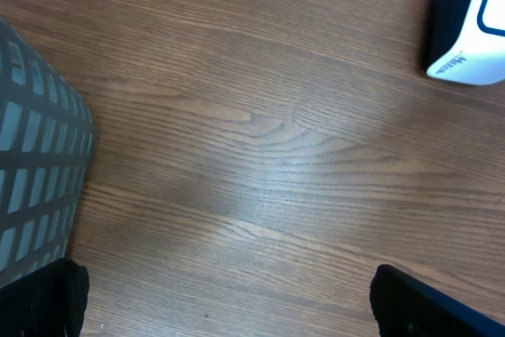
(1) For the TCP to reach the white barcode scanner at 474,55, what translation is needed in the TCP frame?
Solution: 25.5 centimeters right, 4.1 centimeters up, 25.9 centimeters forward.
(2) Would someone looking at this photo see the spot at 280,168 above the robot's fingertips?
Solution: Yes.
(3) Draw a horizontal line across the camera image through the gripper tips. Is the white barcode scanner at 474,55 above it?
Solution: Yes.
